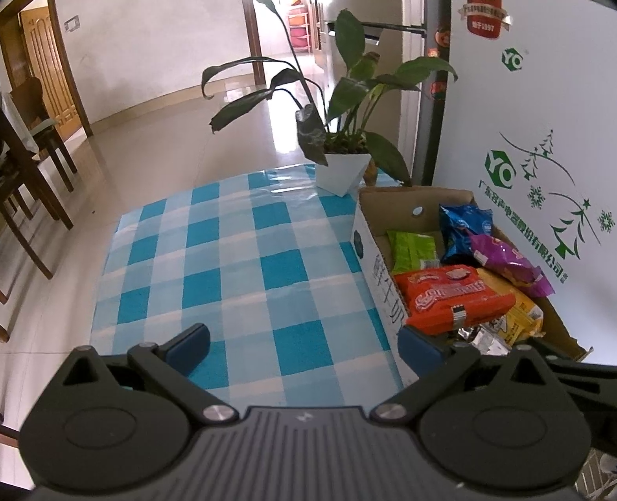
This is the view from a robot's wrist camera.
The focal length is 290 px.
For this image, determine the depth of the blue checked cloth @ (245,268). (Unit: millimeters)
about 381 mm
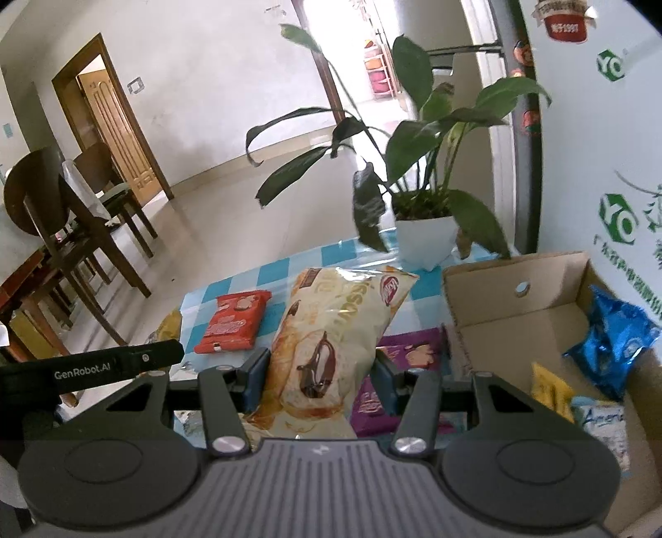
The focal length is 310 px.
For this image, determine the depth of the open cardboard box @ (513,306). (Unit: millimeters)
about 286 mm
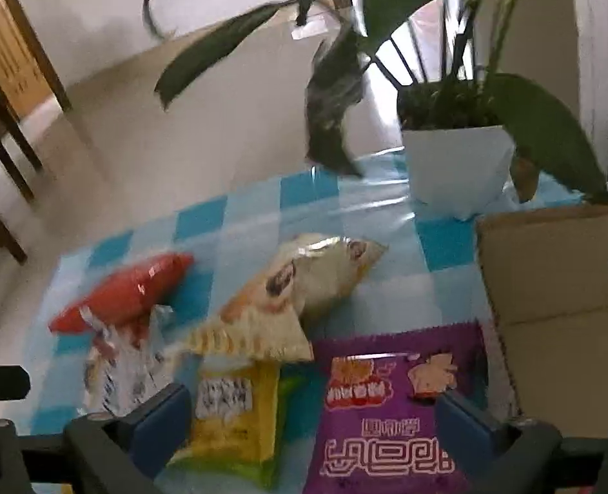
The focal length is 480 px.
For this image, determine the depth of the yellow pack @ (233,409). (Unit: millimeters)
about 250 mm
